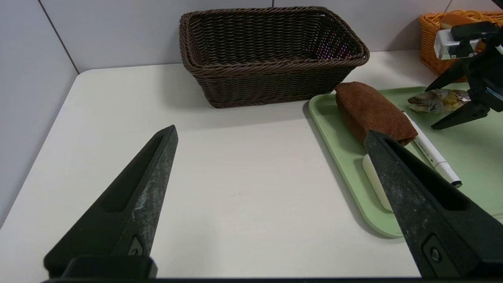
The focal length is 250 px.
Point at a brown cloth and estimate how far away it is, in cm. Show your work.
Pixel: (369, 113)
Opposite edges: (352, 133), (388, 100)
Size in the image = sqrt((388 - 352)^2 + (133 - 100)^2) = 49 px
True size: about 6.9 cm
Depth = focal length * true size / size in the image = 250 * 6.9 / 49 = 35.2 cm
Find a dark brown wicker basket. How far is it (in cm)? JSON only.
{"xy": [269, 55], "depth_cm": 54.8}
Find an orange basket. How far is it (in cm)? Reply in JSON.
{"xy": [437, 65], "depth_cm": 54.0}
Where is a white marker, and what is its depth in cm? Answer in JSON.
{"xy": [437, 160], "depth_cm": 36.2}
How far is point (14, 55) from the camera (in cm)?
35.3
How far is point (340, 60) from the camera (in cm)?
38.5
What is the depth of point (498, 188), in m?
0.349
